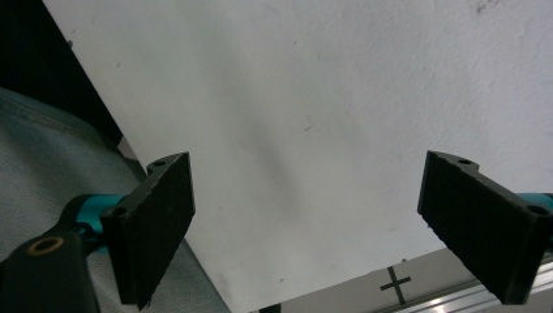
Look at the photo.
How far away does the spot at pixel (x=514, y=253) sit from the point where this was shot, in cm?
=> It's roughly 7 cm from the lens.
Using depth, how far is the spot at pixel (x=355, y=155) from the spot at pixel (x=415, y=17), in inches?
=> It comes to 3 in.
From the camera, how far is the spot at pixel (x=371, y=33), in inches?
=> Maybe 6 in.
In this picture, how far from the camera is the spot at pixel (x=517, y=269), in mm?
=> Approximately 66 mm.
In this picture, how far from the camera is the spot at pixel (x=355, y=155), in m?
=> Estimated at 0.16 m.
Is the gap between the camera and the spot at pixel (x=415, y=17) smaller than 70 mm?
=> No.
